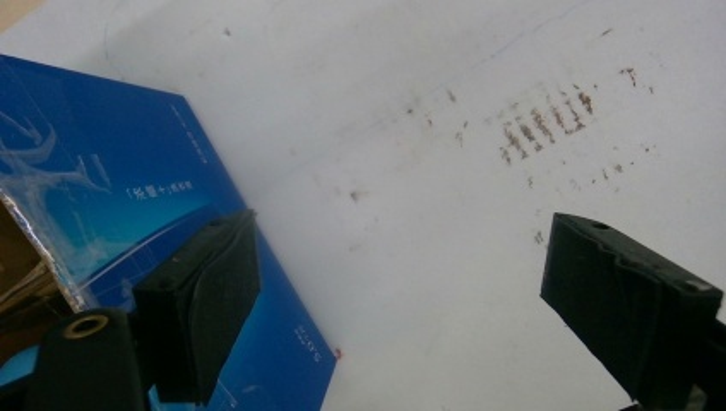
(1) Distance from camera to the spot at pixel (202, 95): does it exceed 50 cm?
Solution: no
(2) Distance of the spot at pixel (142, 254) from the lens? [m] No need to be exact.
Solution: about 0.17 m
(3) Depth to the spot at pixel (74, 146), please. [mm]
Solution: about 165 mm
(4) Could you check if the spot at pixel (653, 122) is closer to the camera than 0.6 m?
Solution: yes
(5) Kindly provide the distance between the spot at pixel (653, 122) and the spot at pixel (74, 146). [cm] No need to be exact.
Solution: about 35 cm
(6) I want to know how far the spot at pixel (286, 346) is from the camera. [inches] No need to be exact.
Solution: about 10 in
